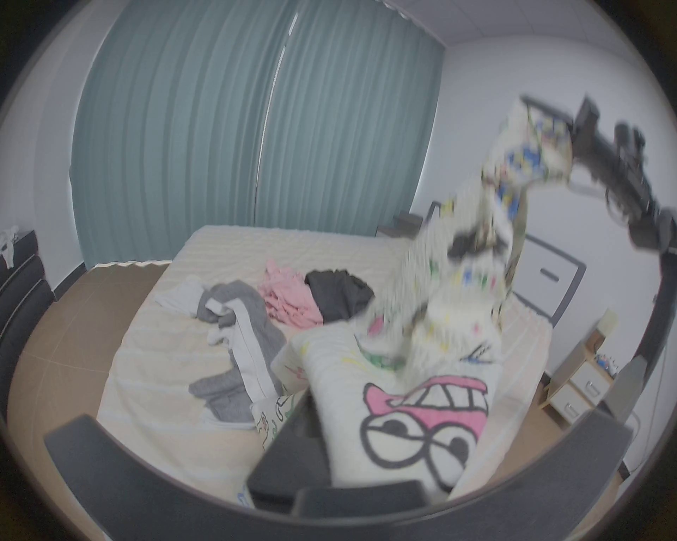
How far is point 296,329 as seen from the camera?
1.492 feet

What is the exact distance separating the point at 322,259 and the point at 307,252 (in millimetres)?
105

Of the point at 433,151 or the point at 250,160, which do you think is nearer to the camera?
the point at 250,160

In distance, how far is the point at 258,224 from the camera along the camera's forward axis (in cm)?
141.1

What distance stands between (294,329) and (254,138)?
1.36 m

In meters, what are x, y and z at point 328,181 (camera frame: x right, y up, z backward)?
(-0.079, 0.784, -1.503)

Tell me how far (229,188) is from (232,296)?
1.19 m

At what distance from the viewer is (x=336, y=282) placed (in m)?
0.51

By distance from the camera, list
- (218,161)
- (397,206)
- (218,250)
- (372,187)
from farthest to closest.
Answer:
(397,206) > (372,187) > (218,161) > (218,250)

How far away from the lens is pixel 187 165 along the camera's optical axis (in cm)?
98.0

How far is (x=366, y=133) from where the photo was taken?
1400mm

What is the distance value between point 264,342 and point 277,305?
0.508ft

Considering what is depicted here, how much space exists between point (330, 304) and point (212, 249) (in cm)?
64.8

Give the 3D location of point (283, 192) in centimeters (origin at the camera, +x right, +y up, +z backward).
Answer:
(-44.3, 63.9, -139.1)

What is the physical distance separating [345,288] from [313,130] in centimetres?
139.8

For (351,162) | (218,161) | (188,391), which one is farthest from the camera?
(351,162)

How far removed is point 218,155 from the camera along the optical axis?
3.397 feet

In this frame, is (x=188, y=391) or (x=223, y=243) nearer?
(x=188, y=391)

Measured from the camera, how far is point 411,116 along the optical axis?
1.45 metres

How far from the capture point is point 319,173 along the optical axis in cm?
143.4

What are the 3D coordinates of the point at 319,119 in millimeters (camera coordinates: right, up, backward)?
(-146, 1208, -1199)

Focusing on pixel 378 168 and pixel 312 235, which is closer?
pixel 312 235

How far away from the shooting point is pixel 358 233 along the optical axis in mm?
1913
